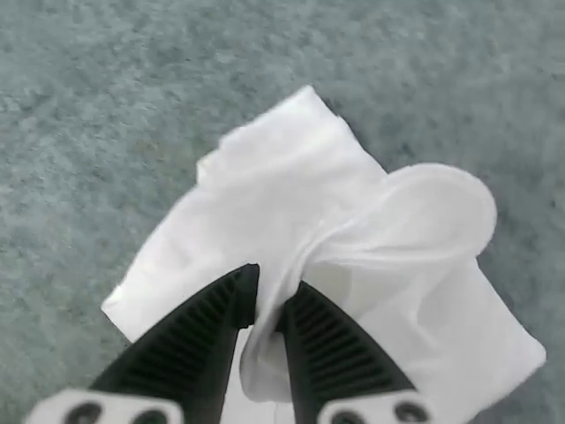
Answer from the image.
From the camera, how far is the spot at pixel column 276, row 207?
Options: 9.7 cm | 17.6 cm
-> 17.6 cm
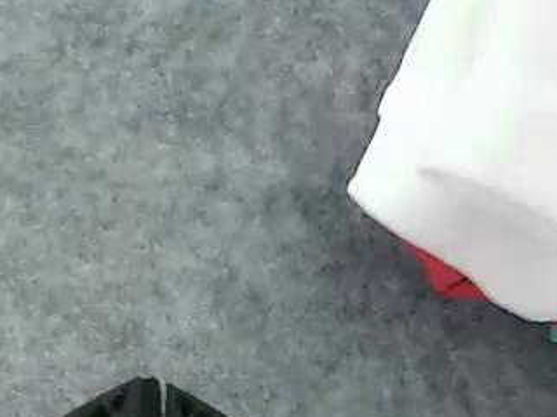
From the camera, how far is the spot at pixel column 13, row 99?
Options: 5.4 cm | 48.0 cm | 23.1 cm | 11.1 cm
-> 23.1 cm
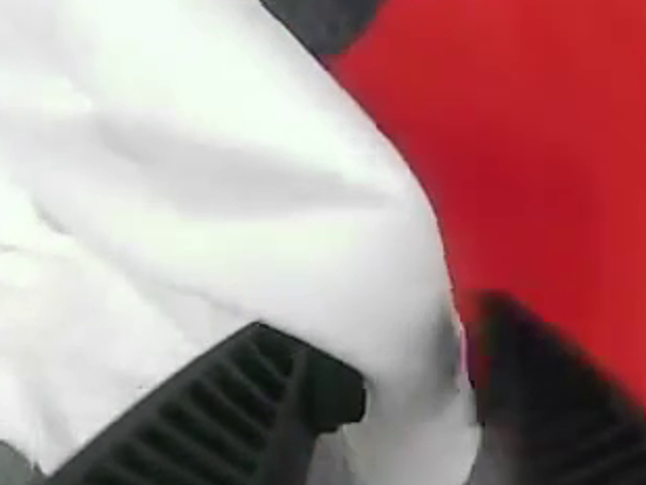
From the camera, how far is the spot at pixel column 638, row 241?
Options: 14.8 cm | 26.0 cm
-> 26.0 cm
